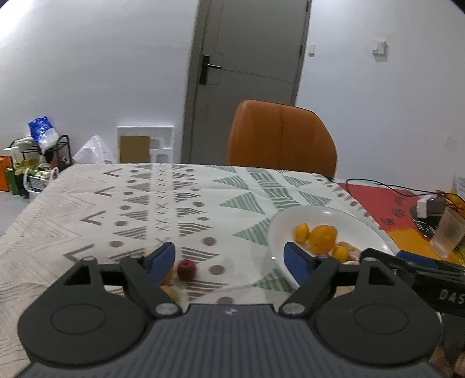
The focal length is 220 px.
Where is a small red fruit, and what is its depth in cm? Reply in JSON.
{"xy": [186, 268], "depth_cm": 22.5}
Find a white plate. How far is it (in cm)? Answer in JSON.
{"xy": [352, 231], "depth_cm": 31.5}
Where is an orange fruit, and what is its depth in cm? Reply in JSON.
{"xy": [322, 238], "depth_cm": 27.3}
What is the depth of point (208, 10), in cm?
115.5
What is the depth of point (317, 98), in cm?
135.1
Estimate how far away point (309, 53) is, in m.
1.36
